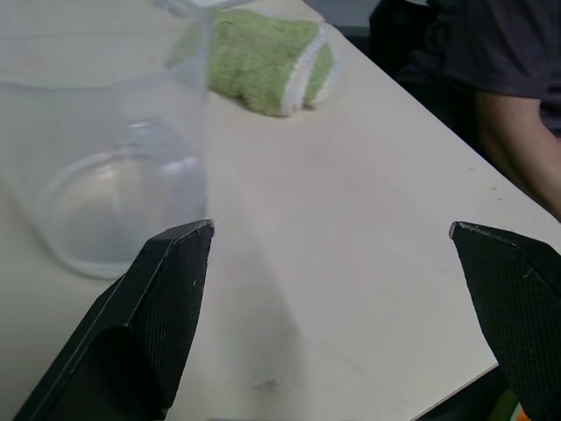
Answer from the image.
> For the surface at x=469, y=79 and the surface at x=331, y=62, whose distance to the camera is larger?
Of the surface at x=469, y=79 and the surface at x=331, y=62, the one sitting further away is the surface at x=469, y=79.
> Which one is deeper in the image, the green cloth near x=264, y=61 or the surface at x=458, y=15?
As for the surface at x=458, y=15 and the green cloth near x=264, y=61, the farther away is the surface at x=458, y=15.
> Estimate the distance from the camera to the surface at x=273, y=46. I need it in millimeters.
The z-distance from the camera to the surface at x=273, y=46 is 284 millimetres.
> In the actual world, the green cloth near x=264, y=61 is how far from the surface at x=458, y=15? I need it in millimeters.
The surface at x=458, y=15 lies at a distance from the green cloth near x=264, y=61 of about 443 millimetres.
> Of the surface at x=219, y=89 and the surface at x=526, y=21, which is a longer way from the camera?
Given the surface at x=219, y=89 and the surface at x=526, y=21, the farther one from the lens is the surface at x=526, y=21.
> Report the depth value at the surface at x=529, y=123. I need it in millimeters.
The surface at x=529, y=123 appears at a camera distance of 481 millimetres.
> How much is the distance from the surface at x=331, y=62 to the surface at x=526, y=21? I need it in millimeters.
The distance from the surface at x=331, y=62 to the surface at x=526, y=21 is 360 millimetres.
